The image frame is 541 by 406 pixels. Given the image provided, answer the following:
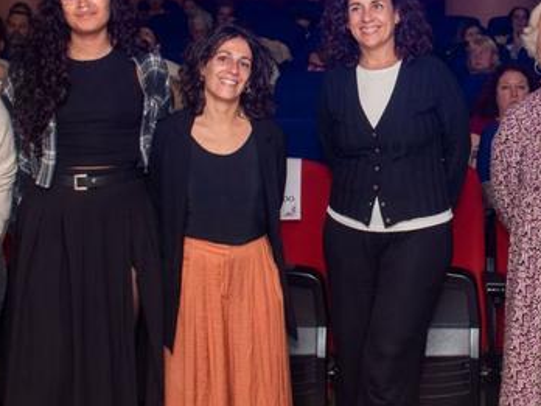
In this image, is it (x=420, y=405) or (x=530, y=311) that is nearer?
(x=530, y=311)

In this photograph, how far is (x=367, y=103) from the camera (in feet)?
12.3

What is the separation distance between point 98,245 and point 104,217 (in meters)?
0.08

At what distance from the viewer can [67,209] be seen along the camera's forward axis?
3.65 m

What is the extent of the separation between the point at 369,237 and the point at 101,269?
0.78 meters

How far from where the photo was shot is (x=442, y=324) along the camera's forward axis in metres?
4.53

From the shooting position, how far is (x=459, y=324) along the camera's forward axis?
4522 mm

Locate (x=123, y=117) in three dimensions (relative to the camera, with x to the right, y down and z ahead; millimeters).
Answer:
(-418, -244, 3656)

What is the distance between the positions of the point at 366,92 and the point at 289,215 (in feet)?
3.95

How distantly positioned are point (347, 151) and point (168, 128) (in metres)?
0.53

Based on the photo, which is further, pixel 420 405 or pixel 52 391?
pixel 420 405

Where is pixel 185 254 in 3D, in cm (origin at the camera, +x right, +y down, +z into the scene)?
(-25, 15, 374)

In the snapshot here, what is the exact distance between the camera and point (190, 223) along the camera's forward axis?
3.74 metres

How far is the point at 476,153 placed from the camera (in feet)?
17.6

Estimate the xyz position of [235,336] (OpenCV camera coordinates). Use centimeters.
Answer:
(-10, 39, 374)

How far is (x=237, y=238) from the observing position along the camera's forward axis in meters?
3.73

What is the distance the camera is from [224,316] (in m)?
3.74

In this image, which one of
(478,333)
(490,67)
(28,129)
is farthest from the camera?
(490,67)

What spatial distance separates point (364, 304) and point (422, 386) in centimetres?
87

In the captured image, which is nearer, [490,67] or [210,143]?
[210,143]

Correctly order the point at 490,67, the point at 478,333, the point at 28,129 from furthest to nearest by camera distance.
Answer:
1. the point at 490,67
2. the point at 478,333
3. the point at 28,129

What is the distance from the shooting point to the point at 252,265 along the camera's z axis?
12.3ft

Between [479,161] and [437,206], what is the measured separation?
1560 millimetres
